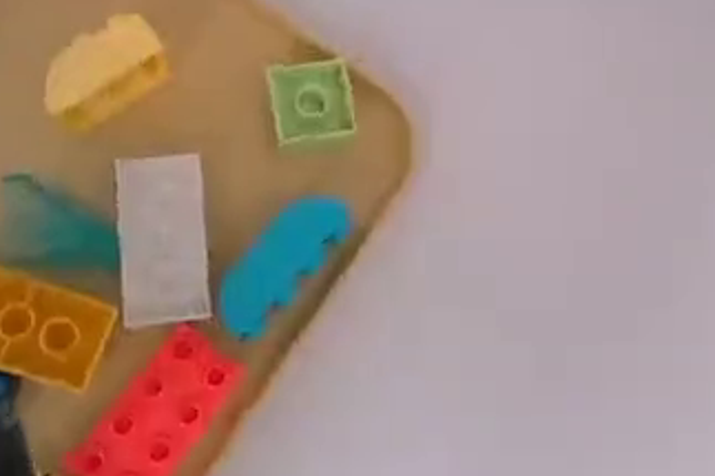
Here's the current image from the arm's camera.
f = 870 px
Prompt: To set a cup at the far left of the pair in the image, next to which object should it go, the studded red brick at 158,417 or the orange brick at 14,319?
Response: the orange brick

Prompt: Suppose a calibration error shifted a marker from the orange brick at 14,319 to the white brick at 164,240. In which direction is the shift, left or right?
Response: right

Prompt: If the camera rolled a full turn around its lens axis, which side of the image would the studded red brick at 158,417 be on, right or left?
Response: left

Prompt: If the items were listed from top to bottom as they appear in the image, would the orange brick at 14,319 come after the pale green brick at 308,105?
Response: yes

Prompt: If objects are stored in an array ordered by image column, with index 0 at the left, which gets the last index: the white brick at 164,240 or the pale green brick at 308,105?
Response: the pale green brick

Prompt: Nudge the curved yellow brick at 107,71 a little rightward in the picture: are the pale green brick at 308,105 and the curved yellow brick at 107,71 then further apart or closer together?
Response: closer together

